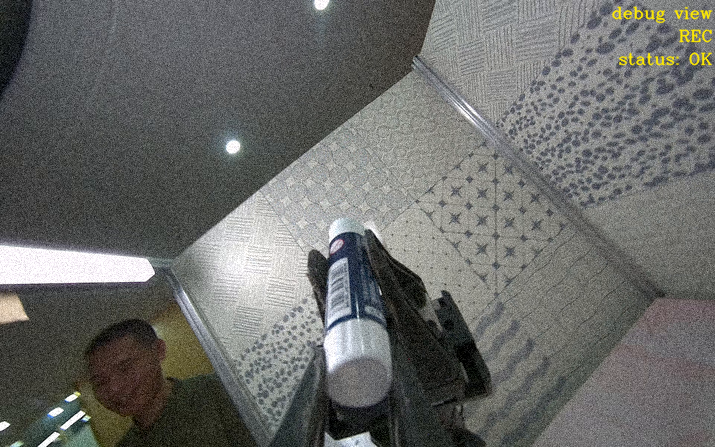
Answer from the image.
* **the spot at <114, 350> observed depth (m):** 0.663
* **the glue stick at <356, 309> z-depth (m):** 0.090
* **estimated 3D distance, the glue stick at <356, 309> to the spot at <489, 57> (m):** 0.802
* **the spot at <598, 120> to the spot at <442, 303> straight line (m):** 0.658
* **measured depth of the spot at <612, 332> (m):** 0.676
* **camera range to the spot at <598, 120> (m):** 0.549
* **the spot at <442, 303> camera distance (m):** 0.176
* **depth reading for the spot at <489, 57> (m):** 0.664
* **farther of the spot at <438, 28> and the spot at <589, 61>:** spot at <438, 28>
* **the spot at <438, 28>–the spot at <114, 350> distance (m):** 1.226
